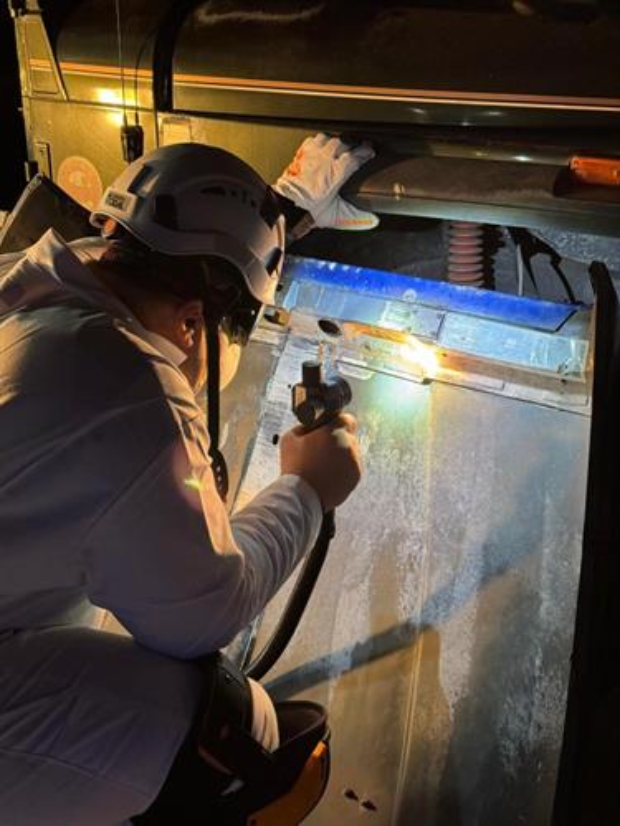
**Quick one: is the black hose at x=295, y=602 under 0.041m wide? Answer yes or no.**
yes

